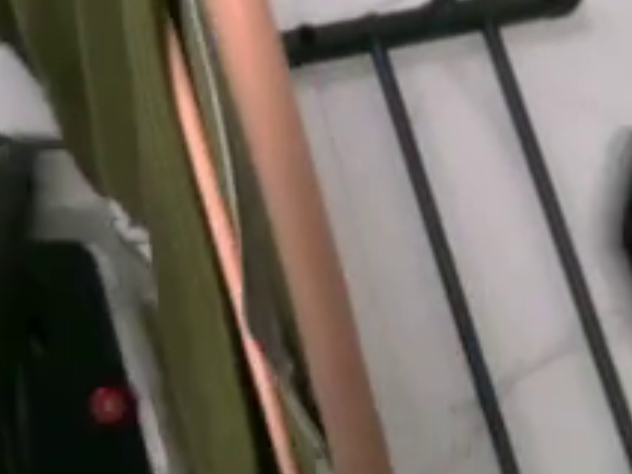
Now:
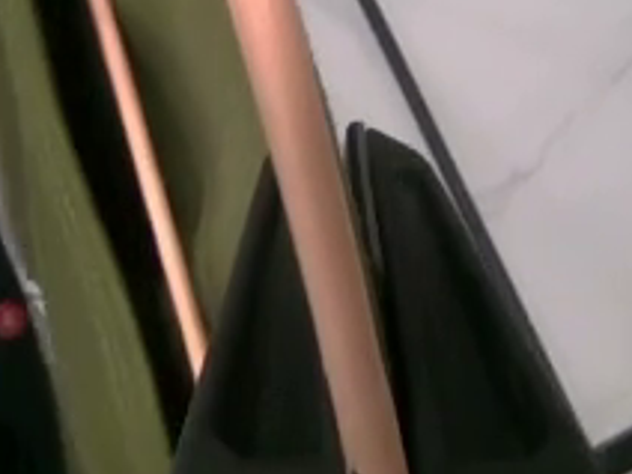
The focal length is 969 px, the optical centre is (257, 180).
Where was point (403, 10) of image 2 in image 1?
[547, 106]
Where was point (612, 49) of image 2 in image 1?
out of view
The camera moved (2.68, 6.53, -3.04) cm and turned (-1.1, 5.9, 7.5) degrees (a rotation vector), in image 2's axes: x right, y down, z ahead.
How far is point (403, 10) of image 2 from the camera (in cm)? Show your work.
Same point in image 1: (547, 106)
Lens distortion: small
Without the rotation = (547, 106) rotated by (1.1, -5.9, -7.5) degrees = (429, 59)
Parallax in y = 59 − 10 = 49 px
Pixels from centre = 59 − 180 = -121 px
Depth = (focal length × move down − pixels from centre × move ahead) ÷ parallax = (969 × 6.53 − (-121) × (-3.04)) ÷ 49 = (6327.57 − 367.84) ÷ 49 = 5959.73 ÷ 49 = 121.6 cm
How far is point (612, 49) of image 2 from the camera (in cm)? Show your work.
Same point in image 1: out of view, so can't triangulate
Depth by eye ≈ 125.3 cm
